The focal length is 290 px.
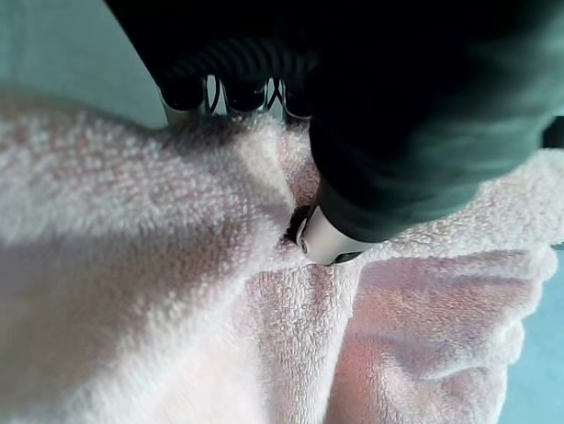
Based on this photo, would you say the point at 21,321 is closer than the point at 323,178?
No

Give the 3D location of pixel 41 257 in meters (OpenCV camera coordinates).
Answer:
(-0.111, 0.021, 0.137)

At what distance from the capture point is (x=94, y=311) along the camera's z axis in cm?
12.9

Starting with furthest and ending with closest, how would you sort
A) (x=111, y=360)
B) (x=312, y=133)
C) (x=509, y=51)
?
1. (x=111, y=360)
2. (x=312, y=133)
3. (x=509, y=51)

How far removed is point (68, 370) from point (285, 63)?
142mm

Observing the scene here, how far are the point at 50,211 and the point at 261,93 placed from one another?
110 mm

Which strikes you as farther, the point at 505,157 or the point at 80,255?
the point at 80,255

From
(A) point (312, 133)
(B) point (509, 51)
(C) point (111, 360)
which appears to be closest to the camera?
(B) point (509, 51)

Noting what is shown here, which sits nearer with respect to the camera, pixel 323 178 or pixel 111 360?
pixel 323 178

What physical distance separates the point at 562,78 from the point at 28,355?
192mm

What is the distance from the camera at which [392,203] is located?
0.234 feet

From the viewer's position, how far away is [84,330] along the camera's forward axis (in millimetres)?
126

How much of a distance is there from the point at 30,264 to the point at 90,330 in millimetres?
44

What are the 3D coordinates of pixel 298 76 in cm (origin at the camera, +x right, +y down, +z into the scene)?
(0.5, -3.9, 8.6)

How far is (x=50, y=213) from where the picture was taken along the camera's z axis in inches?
5.33

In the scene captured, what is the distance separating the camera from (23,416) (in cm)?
11.0

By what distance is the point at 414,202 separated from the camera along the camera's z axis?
0.229 feet

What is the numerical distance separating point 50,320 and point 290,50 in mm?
149

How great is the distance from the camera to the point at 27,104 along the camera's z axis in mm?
128

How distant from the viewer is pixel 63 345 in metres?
0.124

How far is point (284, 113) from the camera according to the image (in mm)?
144

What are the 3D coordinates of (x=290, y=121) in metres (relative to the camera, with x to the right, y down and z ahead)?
(0.004, -0.044, 0.144)
